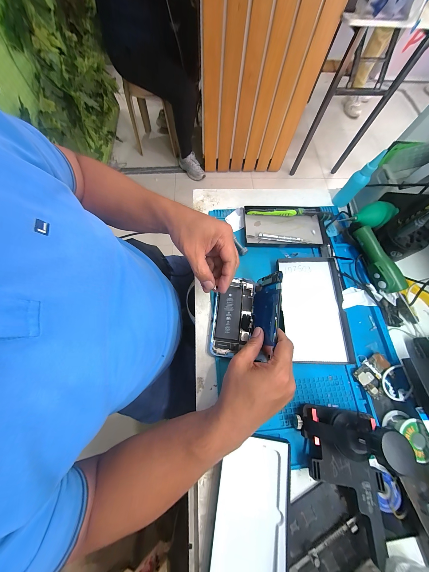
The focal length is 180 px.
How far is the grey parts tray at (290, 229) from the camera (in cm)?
39.5
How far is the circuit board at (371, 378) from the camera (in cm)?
30.9
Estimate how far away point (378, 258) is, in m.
0.337
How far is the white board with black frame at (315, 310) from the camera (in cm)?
34.8
